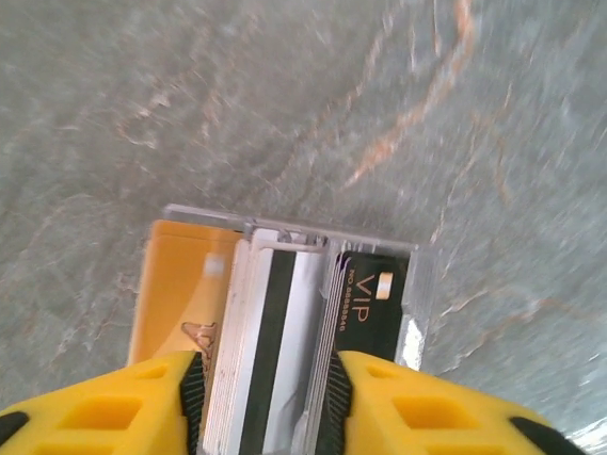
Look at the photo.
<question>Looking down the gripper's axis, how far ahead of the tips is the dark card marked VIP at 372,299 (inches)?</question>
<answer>about 2.9 in</answer>
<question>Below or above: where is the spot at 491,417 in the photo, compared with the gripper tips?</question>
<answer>below</answer>
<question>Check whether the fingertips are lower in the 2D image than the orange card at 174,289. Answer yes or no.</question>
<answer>yes</answer>
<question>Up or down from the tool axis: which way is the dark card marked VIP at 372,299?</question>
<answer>down</answer>
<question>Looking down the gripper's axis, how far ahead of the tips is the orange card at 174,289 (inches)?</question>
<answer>about 2.7 in</answer>
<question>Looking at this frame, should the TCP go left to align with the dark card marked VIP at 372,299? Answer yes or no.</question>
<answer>no</answer>
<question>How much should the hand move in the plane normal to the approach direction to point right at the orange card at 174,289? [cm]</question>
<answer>left: 3.7 cm, down: 2.8 cm</answer>
